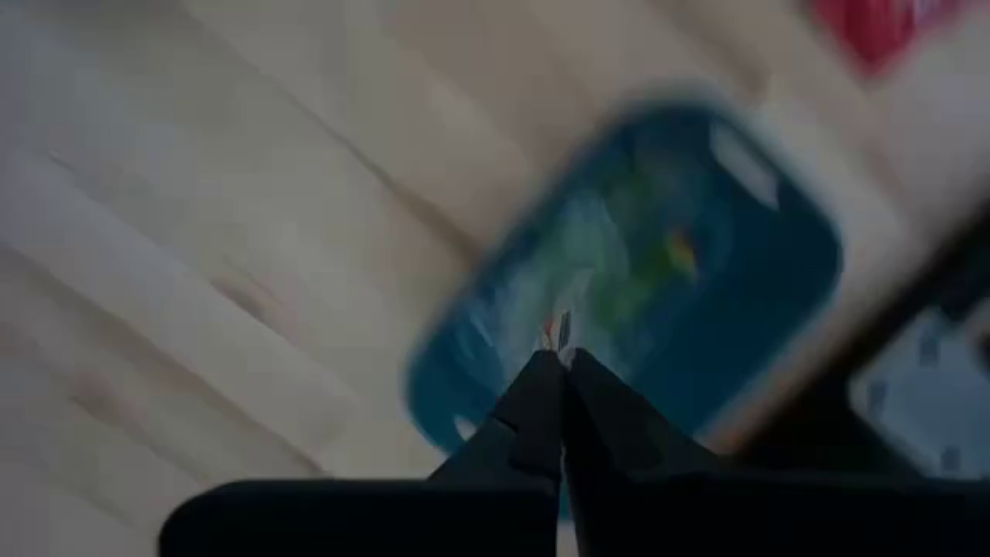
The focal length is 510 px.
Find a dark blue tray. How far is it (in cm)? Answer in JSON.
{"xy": [686, 265], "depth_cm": 21.6}
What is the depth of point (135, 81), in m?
0.209
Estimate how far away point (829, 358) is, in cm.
24.3
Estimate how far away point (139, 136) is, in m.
0.215
